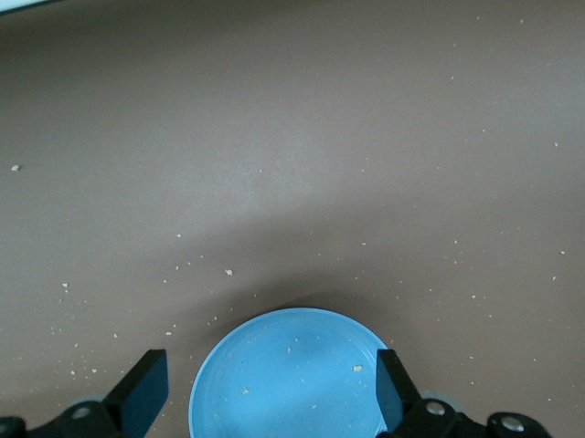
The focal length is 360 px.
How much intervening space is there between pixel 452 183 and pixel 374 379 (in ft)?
0.669

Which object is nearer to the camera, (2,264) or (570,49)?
(2,264)

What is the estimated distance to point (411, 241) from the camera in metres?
0.343

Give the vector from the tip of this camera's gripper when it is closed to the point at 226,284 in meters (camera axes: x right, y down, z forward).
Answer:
(-0.055, -0.005, 0.167)

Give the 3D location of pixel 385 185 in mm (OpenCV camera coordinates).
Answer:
(85, -36, 338)

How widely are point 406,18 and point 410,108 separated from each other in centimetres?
8.3

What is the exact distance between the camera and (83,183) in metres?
0.316

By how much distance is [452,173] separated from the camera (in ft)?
1.124

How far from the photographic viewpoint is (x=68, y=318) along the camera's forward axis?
32.2 cm

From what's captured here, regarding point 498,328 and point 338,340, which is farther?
point 498,328

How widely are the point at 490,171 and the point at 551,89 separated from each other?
0.100 metres

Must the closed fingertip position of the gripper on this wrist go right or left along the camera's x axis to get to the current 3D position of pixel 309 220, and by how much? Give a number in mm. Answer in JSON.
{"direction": "right", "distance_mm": 23}

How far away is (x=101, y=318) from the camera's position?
12.78 inches

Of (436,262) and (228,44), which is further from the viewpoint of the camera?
(436,262)

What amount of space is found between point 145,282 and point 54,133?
0.155 m

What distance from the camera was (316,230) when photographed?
0.335 m

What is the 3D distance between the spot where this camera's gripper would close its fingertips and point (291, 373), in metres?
0.189

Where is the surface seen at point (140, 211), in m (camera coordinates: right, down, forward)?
(-0.142, -0.011, 0.322)

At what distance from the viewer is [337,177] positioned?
334 millimetres

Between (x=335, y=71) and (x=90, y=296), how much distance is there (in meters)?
0.306

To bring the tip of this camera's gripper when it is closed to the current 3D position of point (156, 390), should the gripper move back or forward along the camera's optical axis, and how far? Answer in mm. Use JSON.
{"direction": "back", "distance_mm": 25}

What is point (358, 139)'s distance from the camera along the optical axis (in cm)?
33.4

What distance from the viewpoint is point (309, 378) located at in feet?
1.105

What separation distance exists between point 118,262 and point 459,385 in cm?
35.4

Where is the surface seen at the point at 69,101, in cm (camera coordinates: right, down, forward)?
(-20.1, -10.8, 31.1)
